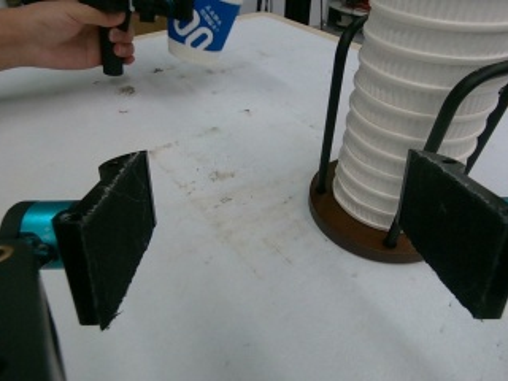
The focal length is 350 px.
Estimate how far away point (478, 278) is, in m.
0.079
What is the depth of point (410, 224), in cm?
11.1
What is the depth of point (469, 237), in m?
0.083
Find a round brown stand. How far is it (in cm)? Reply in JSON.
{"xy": [359, 238], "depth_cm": 22.5}
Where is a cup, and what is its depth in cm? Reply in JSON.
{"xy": [196, 35], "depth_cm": 35.7}
